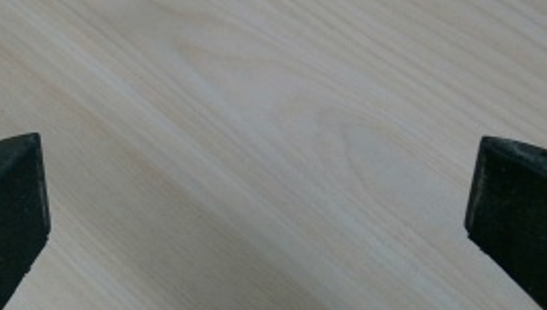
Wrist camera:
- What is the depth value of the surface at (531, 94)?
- About 9.0 inches.
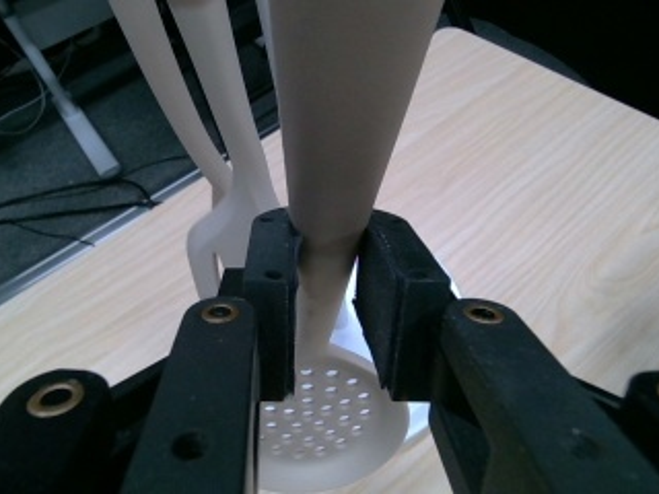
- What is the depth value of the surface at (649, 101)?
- About 48.5 inches.
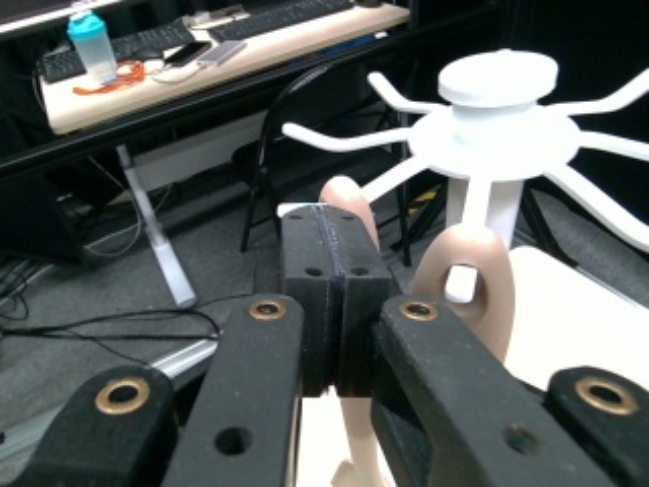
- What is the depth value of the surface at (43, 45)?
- About 50.3 inches.
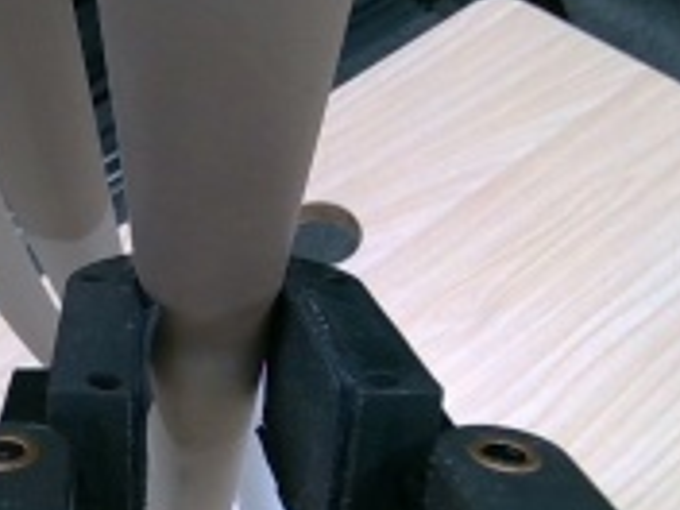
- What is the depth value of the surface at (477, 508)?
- About 2.8 inches.
